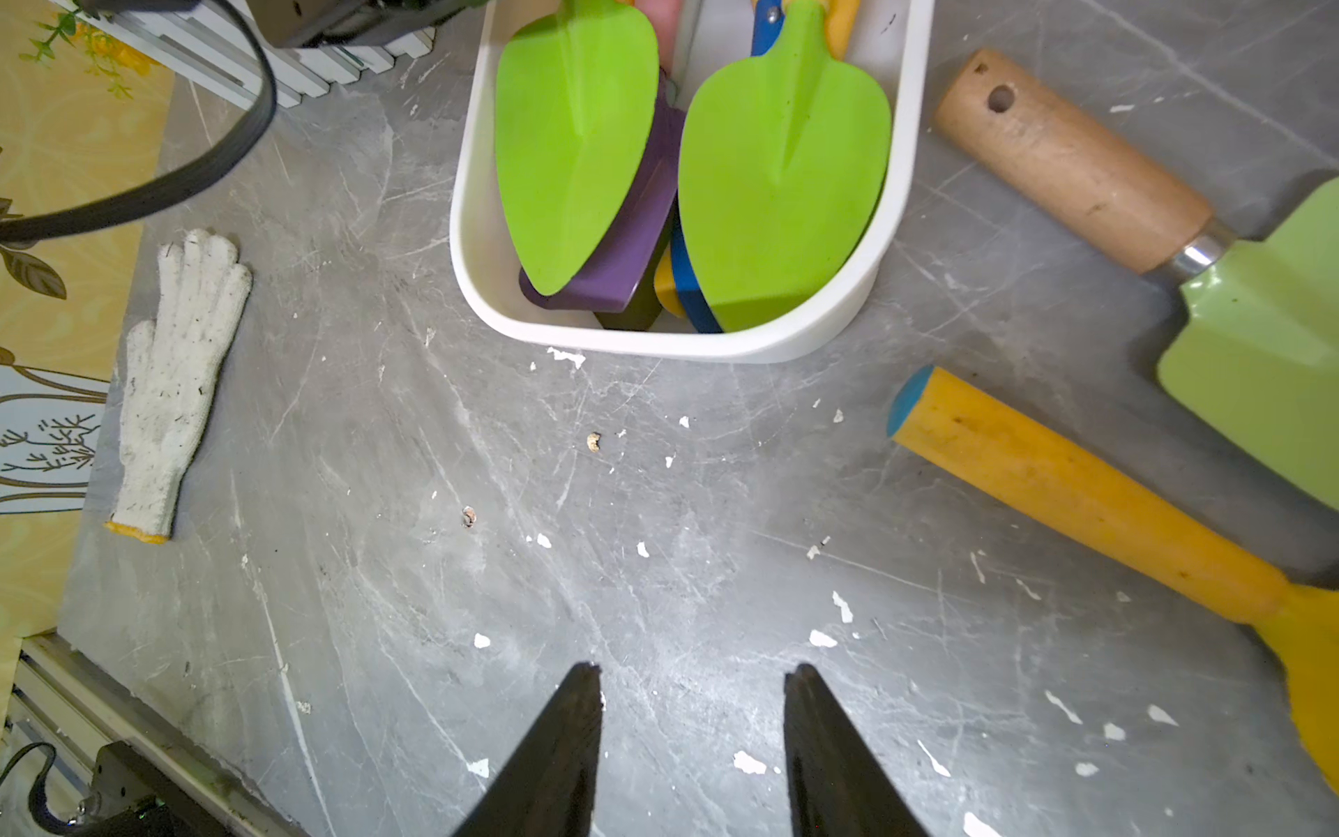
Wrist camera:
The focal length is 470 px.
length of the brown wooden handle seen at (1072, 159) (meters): 0.087
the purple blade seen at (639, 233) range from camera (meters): 0.177
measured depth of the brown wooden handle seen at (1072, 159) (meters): 0.137
